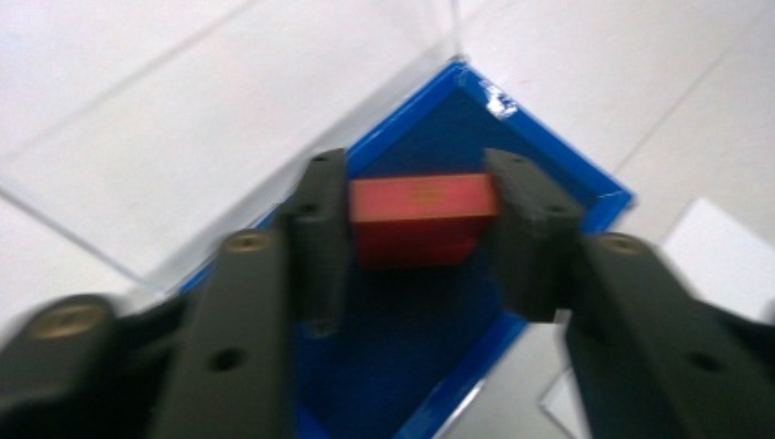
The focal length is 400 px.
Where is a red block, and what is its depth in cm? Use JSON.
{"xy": [421, 220], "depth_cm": 9.5}
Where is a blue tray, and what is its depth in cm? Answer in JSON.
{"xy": [585, 187], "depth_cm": 13.9}
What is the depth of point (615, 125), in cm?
16.6
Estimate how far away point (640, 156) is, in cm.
16.1
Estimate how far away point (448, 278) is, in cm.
12.6
